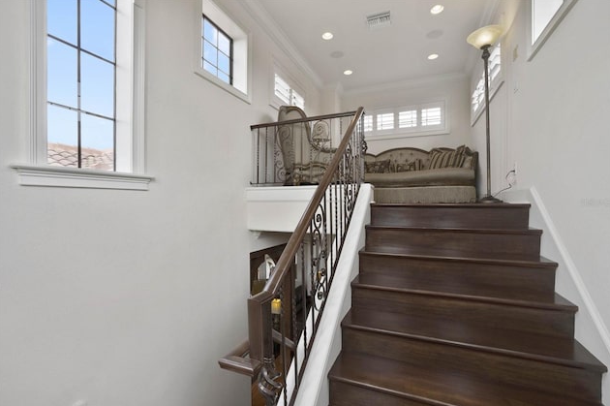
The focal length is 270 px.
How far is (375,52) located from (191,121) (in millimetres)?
3314

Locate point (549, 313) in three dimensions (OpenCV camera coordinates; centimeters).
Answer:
(134, 61, 148)

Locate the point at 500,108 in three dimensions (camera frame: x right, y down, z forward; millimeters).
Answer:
(2167, -1055, 3006)

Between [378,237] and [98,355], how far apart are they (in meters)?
2.24

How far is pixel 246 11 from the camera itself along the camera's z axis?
11.3 ft

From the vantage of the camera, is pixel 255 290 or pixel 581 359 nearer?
pixel 581 359

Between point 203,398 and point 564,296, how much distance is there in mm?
3151

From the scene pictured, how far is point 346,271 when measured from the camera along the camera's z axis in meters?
1.86

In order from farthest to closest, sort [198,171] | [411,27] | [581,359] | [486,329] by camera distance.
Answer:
[411,27] → [198,171] → [486,329] → [581,359]

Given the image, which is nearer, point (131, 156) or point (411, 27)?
point (131, 156)

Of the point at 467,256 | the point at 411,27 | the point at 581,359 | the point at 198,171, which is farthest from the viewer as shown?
the point at 411,27

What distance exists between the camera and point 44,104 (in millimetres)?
1627

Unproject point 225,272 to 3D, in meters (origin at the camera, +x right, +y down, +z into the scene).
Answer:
(-0.91, 0.79, 3.06)

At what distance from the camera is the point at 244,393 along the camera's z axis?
338cm

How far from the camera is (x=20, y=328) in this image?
154 cm

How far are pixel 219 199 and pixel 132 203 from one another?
96cm

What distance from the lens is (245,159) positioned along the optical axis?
11.2 feet

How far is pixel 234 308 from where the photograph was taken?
321cm

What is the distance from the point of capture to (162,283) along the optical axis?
92.7 inches

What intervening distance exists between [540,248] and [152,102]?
3158 millimetres

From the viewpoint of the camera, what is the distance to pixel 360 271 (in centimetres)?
209

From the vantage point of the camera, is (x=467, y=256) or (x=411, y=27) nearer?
(x=467, y=256)

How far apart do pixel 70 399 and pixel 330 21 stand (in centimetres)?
460
